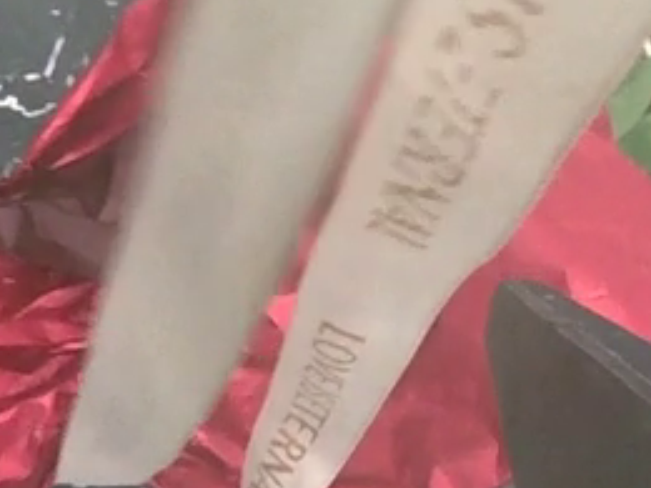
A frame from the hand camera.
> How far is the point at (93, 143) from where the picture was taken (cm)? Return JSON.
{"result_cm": 35.3}
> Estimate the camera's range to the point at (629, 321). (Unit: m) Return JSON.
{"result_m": 0.332}
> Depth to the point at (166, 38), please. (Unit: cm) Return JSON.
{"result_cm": 35.7}
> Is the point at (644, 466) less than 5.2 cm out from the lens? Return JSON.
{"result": false}
